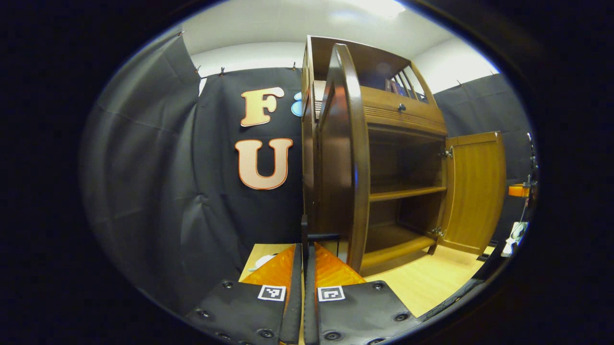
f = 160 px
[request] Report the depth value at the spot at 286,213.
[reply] 86.6 cm.
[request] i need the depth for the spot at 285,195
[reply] 85.3 cm.
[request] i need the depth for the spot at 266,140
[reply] 81.8 cm.
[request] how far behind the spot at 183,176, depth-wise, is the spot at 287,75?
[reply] 19.1 cm.
